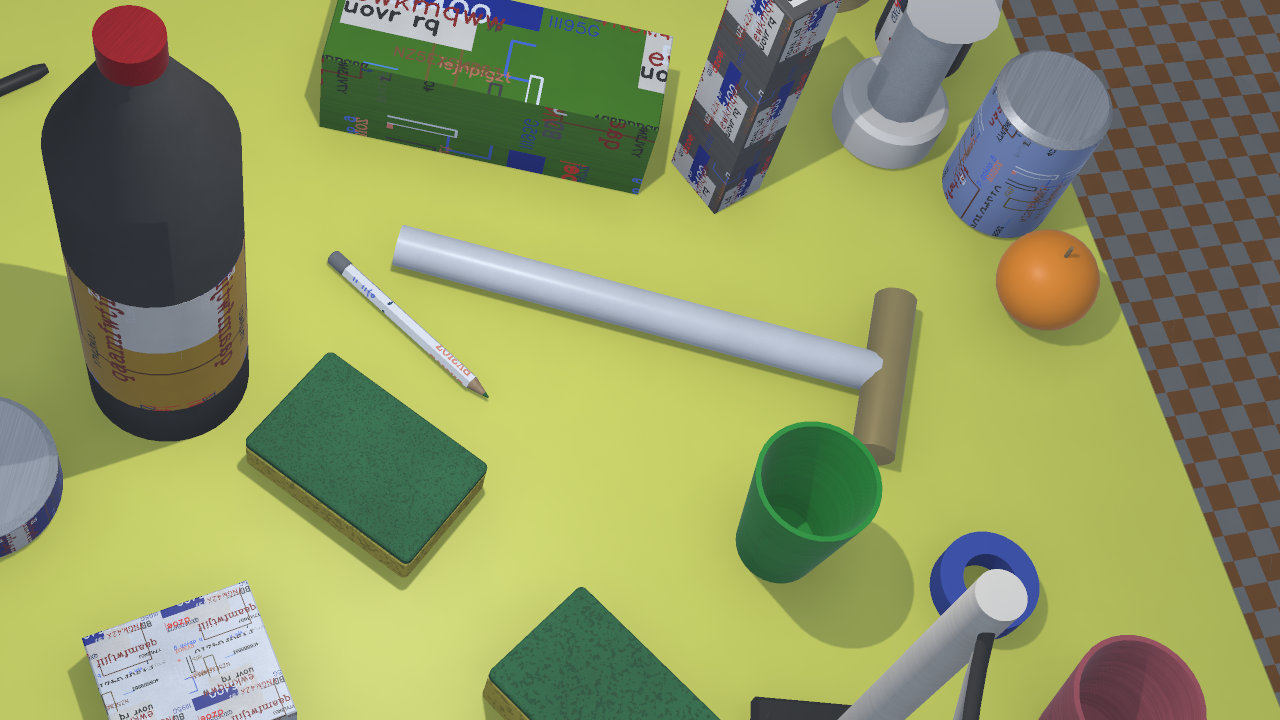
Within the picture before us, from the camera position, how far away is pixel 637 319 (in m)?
1.05

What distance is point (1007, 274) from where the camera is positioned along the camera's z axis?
43.00 inches

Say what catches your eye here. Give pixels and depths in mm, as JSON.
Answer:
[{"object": "sponge", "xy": [366, 463], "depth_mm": 969}, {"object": "bottle", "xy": [151, 231], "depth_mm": 788}]

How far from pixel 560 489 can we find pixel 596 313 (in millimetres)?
111

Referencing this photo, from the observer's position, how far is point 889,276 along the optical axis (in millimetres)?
1122

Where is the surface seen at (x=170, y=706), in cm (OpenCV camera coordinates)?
(-23.7, 17.5, 89.0)

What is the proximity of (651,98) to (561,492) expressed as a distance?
0.801 ft

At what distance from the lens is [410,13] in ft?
3.48

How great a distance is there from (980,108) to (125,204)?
1.814ft

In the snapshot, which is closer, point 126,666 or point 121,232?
point 121,232

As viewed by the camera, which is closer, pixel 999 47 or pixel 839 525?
pixel 839 525

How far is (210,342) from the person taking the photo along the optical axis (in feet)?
2.96

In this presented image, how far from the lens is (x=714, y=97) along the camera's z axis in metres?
1.05

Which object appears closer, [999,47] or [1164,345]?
[999,47]

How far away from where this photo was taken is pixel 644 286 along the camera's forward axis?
1.09 metres

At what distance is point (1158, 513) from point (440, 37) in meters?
0.52

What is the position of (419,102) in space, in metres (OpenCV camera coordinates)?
(-0.132, -0.155, 1.060)

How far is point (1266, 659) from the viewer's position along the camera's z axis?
192.7cm
